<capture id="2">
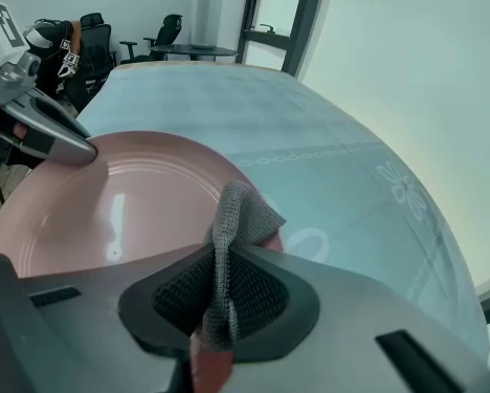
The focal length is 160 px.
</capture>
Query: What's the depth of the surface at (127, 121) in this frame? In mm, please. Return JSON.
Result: {"estimate_mm": 194}
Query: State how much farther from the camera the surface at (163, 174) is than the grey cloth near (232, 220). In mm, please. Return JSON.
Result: {"estimate_mm": 38}
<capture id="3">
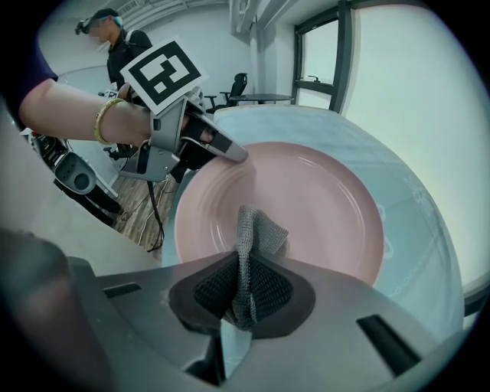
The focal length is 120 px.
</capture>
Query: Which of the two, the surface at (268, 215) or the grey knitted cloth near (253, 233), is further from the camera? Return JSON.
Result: {"estimate": "surface at (268, 215)"}
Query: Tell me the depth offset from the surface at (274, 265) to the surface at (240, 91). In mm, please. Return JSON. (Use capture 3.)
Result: {"estimate_mm": 1513}
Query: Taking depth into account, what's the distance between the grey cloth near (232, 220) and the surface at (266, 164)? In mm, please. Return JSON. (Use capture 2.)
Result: {"estimate_mm": 120}
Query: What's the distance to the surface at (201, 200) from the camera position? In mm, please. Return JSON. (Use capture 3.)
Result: {"estimate_mm": 145}
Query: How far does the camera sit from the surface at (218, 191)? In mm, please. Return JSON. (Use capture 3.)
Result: {"estimate_mm": 164}
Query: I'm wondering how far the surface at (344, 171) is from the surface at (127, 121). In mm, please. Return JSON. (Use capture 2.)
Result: {"estimate_mm": 372}
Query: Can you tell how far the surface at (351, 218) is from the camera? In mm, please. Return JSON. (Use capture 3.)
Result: {"estimate_mm": 125}
